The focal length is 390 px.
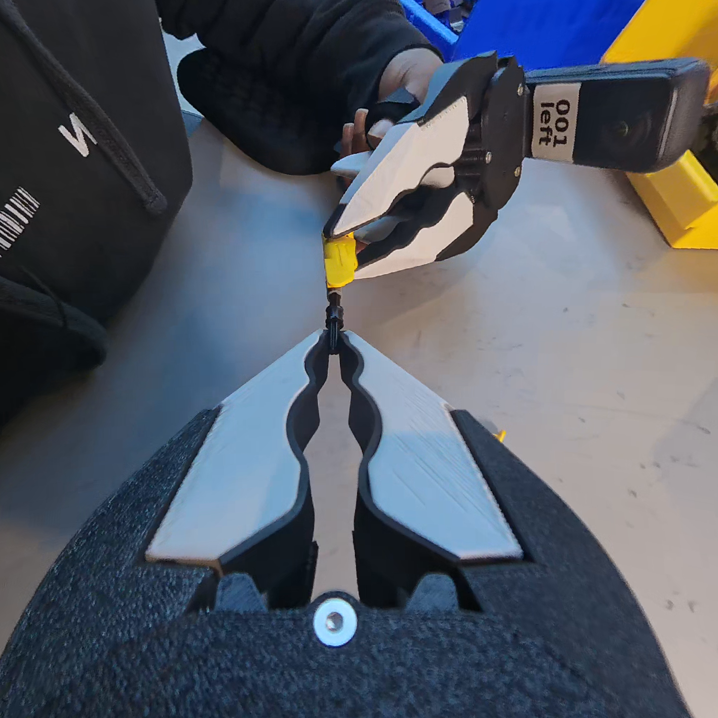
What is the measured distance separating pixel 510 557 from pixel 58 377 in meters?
0.236

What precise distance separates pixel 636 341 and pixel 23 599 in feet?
1.252

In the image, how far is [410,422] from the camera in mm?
92

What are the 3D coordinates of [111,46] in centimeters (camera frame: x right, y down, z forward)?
(-13.0, -16.2, 20.0)

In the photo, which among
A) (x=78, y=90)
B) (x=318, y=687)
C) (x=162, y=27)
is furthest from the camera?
(x=162, y=27)

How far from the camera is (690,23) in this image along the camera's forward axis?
0.373 metres

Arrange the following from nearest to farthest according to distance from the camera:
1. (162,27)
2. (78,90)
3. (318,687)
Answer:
(318,687) < (78,90) < (162,27)

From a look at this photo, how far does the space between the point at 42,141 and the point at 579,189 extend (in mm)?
396

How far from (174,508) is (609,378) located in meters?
0.281

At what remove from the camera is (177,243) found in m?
0.264

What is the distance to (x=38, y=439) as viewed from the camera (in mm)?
187

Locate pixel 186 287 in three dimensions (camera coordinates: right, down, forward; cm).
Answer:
(-11.3, -4.6, 24.7)

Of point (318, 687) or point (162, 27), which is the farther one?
point (162, 27)

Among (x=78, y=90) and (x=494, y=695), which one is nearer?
(x=494, y=695)

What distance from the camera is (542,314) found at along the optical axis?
0.934 feet

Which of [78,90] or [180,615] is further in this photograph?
[78,90]

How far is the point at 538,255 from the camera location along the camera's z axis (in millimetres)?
315

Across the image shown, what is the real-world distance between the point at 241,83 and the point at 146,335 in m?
0.241

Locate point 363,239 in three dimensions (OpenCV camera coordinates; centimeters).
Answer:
(0.1, -6.8, 22.6)

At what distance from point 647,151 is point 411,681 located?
0.245 meters

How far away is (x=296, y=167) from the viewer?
31.2cm

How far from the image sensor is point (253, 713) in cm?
4.2

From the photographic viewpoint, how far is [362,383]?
105 mm
